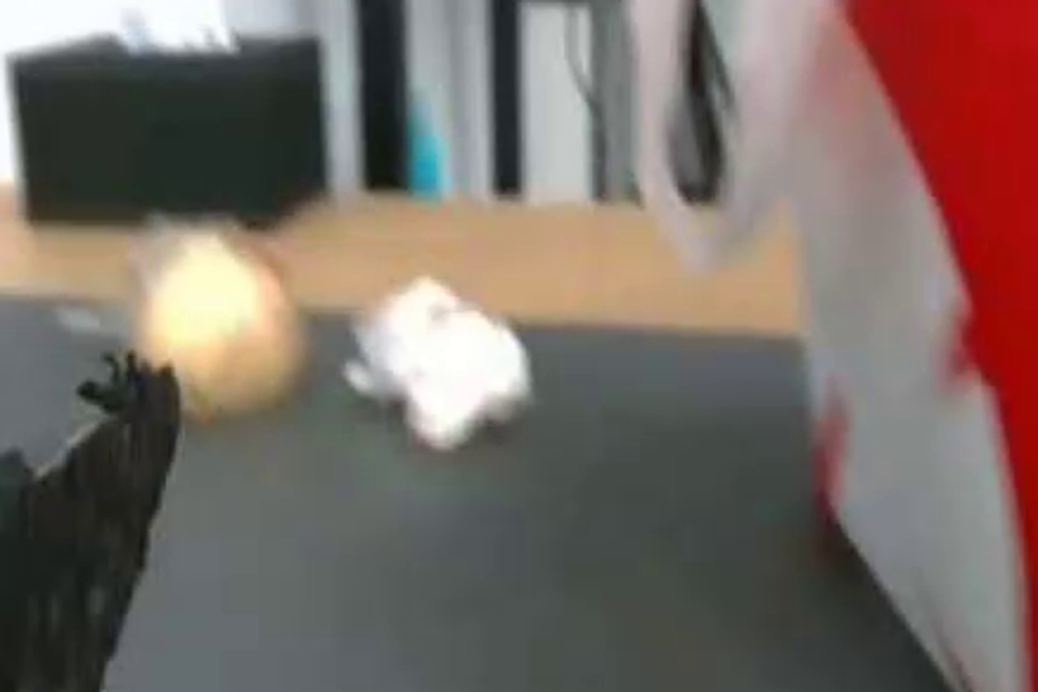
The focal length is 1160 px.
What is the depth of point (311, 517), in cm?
46.5
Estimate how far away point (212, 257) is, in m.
0.548
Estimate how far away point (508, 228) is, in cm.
84.1
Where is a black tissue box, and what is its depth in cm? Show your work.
Location: (133, 136)
Edges: (17, 131), (323, 131)
Span in the image = 323 − 17 = 306 px
Physical span ≈ 22.2 cm
Distance = focal length × physical span / span in the image = 1160 × 22.2 / 306 = 84.2 cm
